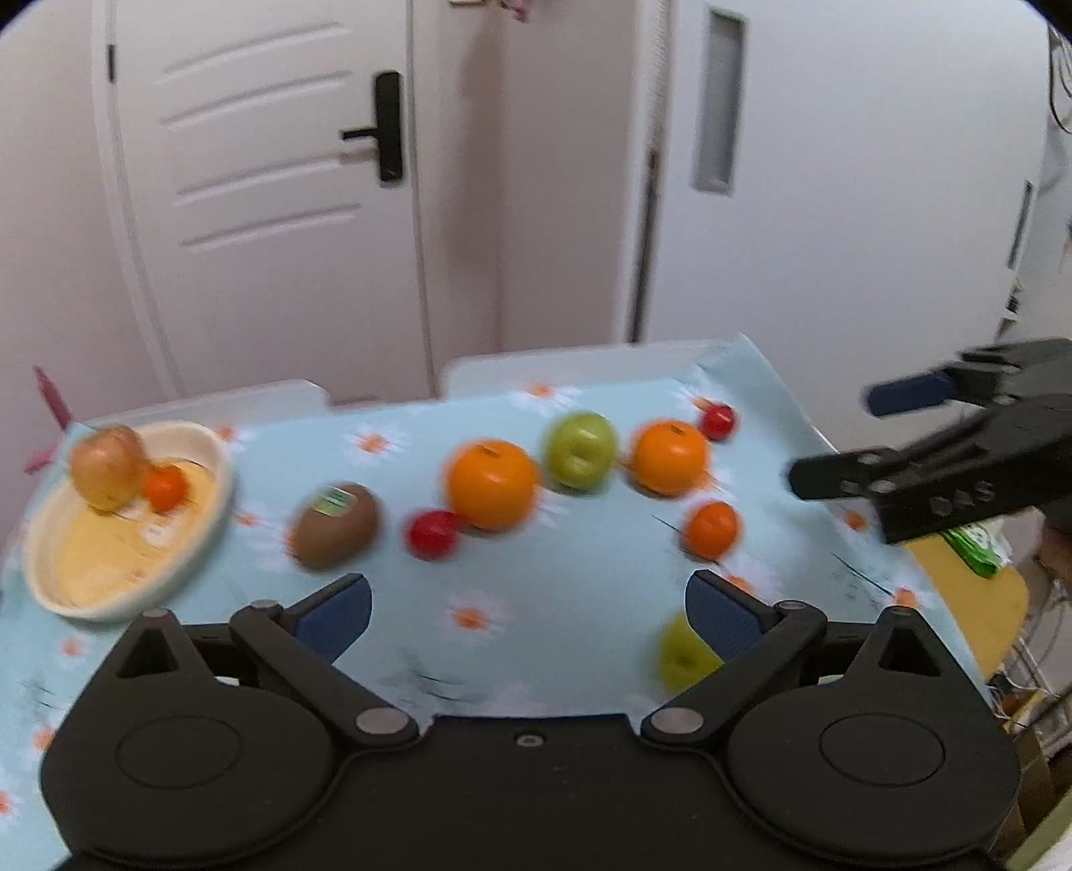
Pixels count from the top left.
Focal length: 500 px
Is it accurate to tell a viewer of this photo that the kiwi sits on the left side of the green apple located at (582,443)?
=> Yes
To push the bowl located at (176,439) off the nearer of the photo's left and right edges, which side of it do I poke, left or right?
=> Right
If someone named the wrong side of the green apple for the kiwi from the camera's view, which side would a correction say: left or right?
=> Left
